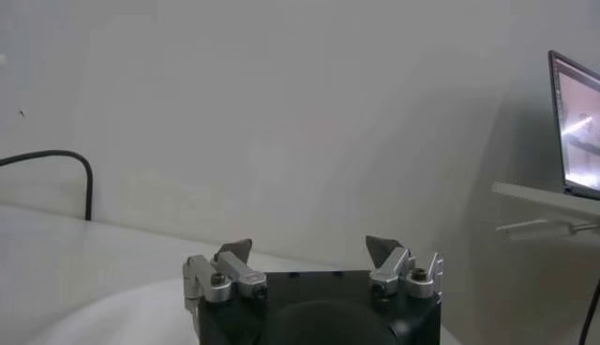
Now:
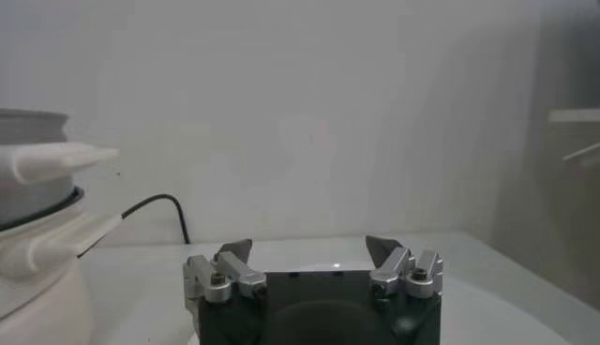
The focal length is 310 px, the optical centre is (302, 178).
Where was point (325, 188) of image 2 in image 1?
[266, 198]
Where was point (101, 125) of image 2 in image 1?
[15, 49]
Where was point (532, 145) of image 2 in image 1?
[471, 208]
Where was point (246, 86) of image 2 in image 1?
[210, 64]
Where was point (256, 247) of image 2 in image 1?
[171, 244]
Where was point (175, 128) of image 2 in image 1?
[114, 84]
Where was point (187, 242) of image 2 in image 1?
[89, 218]
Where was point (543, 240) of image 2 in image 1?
[459, 300]
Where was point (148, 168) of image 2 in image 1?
[64, 119]
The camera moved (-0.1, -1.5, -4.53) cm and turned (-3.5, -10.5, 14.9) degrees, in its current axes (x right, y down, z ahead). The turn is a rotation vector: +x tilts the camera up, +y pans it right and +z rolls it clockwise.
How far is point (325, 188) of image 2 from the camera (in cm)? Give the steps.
Match in image 1: (266, 198)
Lens distortion: small
Without the rotation = (266, 198) rotated by (3.5, 10.5, -14.9) degrees = (326, 180)
Parallax in y = 180 - 188 = -8 px, too small to triangulate
Estimated depth ≈ 55.4 cm
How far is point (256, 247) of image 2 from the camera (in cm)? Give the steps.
Match in image 1: (171, 244)
Lens distortion: small
Without the rotation = (171, 244) rotated by (3.5, 10.5, -14.9) degrees = (252, 244)
Parallax in x = 252 - 256 = -4 px, too small to triangulate
Estimated depth ≈ 53.1 cm
